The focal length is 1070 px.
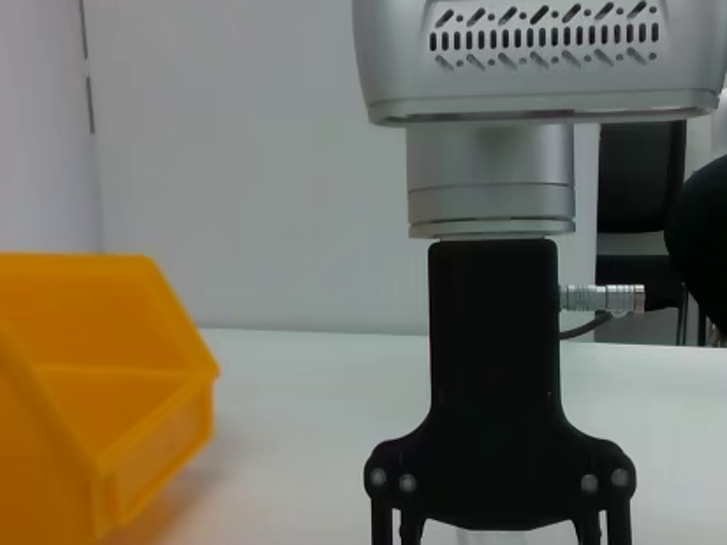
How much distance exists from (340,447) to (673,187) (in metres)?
2.06

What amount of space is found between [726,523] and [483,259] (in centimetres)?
27.4

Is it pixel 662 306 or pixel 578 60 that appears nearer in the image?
pixel 578 60

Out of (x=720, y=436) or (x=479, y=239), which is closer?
(x=479, y=239)

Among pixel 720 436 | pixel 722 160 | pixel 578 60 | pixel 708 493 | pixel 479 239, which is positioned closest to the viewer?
pixel 578 60

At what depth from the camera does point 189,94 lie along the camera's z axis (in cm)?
84.3

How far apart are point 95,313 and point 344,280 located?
31.8cm

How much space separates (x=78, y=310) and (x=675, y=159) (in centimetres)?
214.1

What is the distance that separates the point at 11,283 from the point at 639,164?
2136 mm

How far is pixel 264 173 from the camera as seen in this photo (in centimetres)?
84.3

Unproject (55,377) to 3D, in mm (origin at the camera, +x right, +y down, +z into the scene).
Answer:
(-162, 55, 562)

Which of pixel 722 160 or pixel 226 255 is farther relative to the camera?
pixel 722 160

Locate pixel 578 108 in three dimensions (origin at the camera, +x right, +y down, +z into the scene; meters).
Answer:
(0.053, -0.041, 0.266)

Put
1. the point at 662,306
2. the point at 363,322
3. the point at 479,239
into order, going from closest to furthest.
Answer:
the point at 479,239, the point at 363,322, the point at 662,306

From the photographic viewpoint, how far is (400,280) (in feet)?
2.75

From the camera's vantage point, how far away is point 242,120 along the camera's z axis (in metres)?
0.84

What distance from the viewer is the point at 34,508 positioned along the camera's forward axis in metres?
0.44

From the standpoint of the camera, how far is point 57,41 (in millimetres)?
815

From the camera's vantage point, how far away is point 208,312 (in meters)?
0.88

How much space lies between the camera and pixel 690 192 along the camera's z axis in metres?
1.23

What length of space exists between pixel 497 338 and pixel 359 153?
53.7cm

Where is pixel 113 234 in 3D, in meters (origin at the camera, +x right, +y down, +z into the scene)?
(-0.206, -0.031, 0.884)

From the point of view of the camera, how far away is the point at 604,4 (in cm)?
26.1
